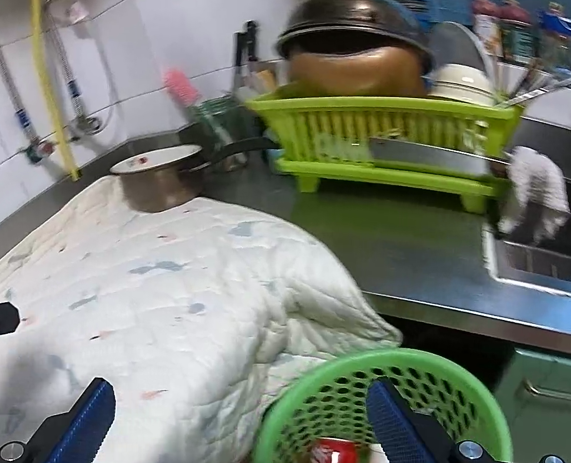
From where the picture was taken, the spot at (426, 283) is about 0.383 m away.
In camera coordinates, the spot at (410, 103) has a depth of 0.436 m.
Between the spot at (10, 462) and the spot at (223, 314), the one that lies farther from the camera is the spot at (223, 314).
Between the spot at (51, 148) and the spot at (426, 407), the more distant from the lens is the spot at (51, 148).
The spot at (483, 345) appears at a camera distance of 0.362 m.
